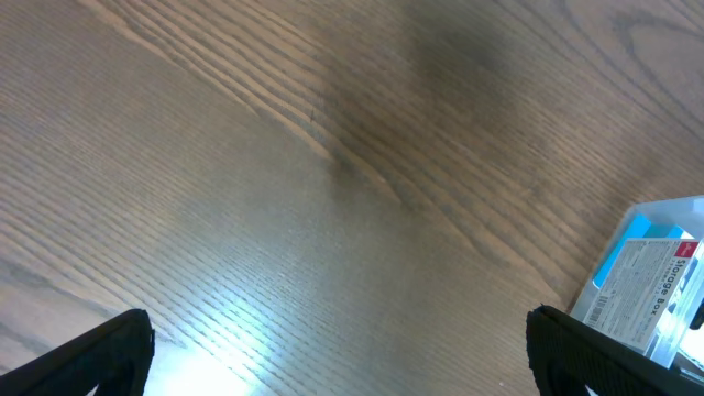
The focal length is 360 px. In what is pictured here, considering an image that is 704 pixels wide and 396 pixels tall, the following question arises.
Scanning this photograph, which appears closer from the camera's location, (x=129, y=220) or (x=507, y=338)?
(x=129, y=220)

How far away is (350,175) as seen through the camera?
295mm

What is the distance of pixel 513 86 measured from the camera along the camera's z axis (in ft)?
1.032

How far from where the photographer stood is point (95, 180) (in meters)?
0.275

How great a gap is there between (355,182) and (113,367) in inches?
9.15

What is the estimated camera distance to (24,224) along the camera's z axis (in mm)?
268

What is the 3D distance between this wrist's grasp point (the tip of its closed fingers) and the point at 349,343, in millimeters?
207

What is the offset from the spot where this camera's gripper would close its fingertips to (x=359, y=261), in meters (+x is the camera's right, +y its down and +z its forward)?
(0.005, 0.017, 0.195)

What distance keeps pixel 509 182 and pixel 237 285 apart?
0.797ft

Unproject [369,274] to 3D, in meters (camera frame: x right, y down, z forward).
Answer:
(0.012, 0.061, 0.291)

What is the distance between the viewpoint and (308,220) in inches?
11.38

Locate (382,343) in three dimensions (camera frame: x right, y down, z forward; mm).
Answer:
(23, 117, 288)

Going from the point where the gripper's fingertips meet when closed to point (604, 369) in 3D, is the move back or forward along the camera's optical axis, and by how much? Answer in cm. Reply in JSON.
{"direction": "back", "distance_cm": 3.3}

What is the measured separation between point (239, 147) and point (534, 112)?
25.6 cm

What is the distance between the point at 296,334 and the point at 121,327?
0.219 meters

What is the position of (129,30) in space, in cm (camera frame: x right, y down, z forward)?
(-18.2, -13.6, 28.5)

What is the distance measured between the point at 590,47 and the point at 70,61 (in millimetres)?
444

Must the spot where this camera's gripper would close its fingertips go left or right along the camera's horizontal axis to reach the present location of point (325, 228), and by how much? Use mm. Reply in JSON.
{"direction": "left", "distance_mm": 23}

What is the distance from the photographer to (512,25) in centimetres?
31.8

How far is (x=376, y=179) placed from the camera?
29.7 centimetres

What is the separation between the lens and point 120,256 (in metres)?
0.273

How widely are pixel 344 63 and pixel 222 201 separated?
15.2cm

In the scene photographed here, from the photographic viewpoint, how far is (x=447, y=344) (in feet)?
0.962

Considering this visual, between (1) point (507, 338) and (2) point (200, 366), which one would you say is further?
(1) point (507, 338)
